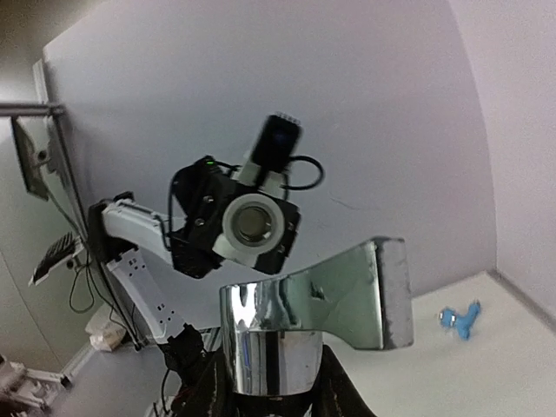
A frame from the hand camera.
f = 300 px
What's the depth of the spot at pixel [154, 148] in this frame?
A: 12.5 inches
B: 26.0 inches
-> B
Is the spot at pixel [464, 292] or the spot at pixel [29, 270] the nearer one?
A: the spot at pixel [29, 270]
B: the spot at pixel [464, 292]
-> B
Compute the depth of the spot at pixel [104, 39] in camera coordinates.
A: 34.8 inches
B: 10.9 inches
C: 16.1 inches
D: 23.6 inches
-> D
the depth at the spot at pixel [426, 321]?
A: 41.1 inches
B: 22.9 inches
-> B
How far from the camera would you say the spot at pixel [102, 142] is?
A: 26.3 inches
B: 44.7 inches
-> A
